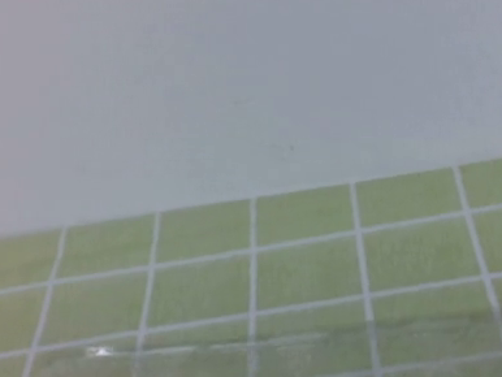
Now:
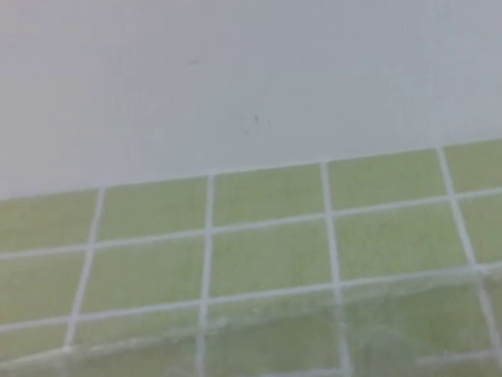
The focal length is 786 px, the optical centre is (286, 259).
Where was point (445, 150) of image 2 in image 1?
[460, 169]
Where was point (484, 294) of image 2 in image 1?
[495, 301]
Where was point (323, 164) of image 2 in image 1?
[352, 185]
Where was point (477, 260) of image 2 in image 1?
[489, 270]
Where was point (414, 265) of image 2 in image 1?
[433, 276]
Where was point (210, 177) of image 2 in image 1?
[252, 200]
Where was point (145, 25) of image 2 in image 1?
[192, 75]
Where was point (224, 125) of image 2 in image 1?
[262, 155]
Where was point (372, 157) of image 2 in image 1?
[395, 177]
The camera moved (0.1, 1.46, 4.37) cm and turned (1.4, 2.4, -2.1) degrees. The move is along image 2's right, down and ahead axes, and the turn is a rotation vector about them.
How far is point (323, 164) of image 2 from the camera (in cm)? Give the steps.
In image 1: (352, 185)
Lens distortion: small
Corrected for the turn = (352, 185) rotated by (-1.4, -2.4, 2.1) degrees = (321, 206)
Parallax in y = 206 − 164 = 42 px
Pixels from centre = 206 − 259 = -53 px
Depth = (focal length × move down − pixels from centre × move ahead) / parallax = (786 × 1.46 − (-53) × 4.37) / 42 = (1147.56 − (-231.61)) / 42 = 1379.17 / 42 = 32.8 cm
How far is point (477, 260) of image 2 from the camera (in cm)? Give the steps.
In image 1: (489, 270)
Lens distortion: small
Corrected for the turn = (489, 270) rotated by (-1.4, -2.4, 2.1) degrees = (453, 296)
Parallax in y = 296 − 260 = 36 px
Pixels from centre = 296 − 259 = 37 px
Depth = (focal length × move down − pixels from centre × move ahead) / parallax = (786 × 1.46 − 37 × 4.37) / 36 = (1147.56 − 161.69) / 36 = 985.87 / 36 = 27.4 cm
